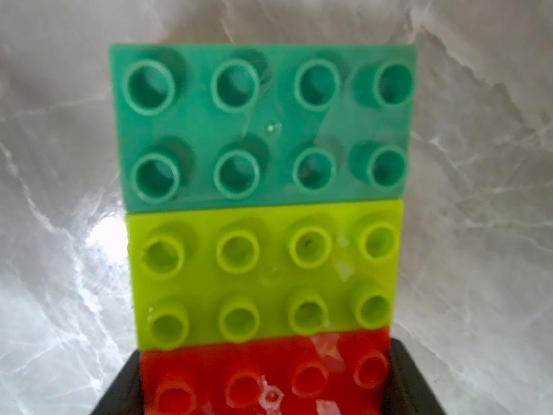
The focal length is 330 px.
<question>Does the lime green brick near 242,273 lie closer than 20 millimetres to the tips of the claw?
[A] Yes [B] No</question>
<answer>[B] No</answer>
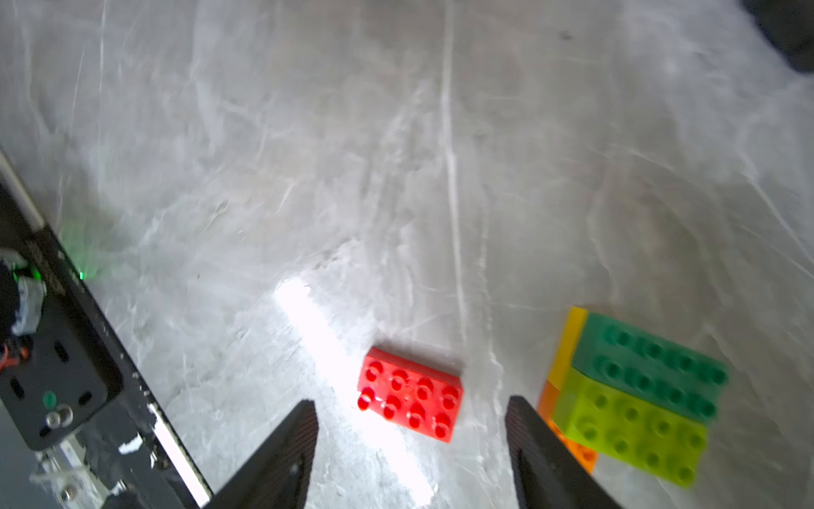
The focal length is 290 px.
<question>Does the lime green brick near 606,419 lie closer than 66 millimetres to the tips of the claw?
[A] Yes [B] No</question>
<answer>[B] No</answer>
